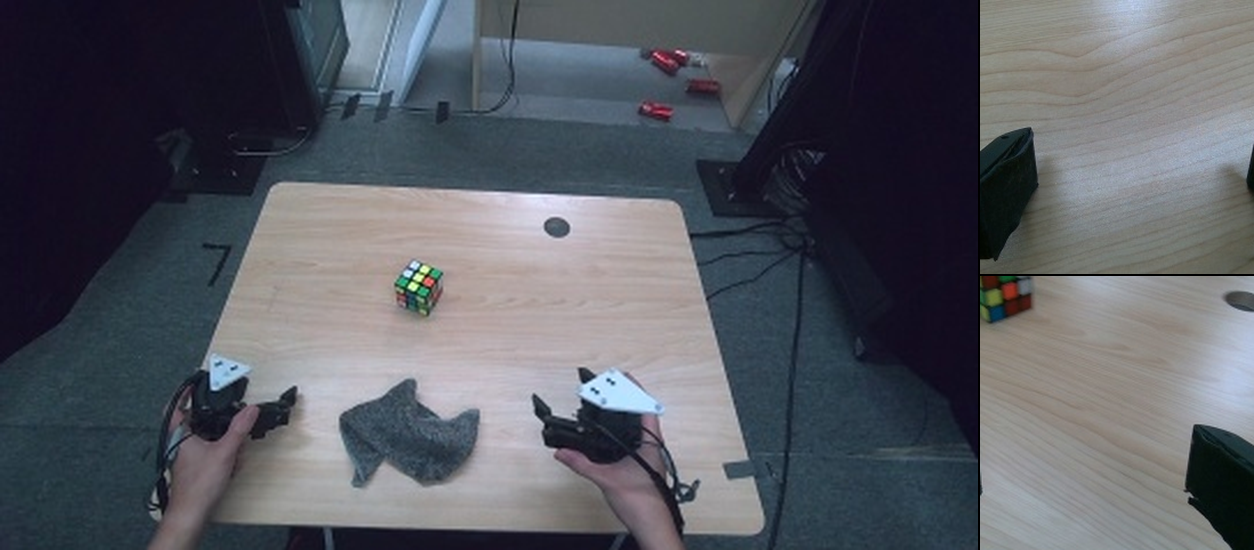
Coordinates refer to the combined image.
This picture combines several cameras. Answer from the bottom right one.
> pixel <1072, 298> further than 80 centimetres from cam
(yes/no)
no
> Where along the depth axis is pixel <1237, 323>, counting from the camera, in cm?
The depth is 36.8 centimetres.
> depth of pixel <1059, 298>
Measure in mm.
The depth is 360 millimetres.
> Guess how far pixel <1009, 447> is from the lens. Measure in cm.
It's about 21.2 centimetres away.
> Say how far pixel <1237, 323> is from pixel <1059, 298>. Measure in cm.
Estimated: 20.0 centimetres.
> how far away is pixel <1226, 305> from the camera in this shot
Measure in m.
0.393 metres.
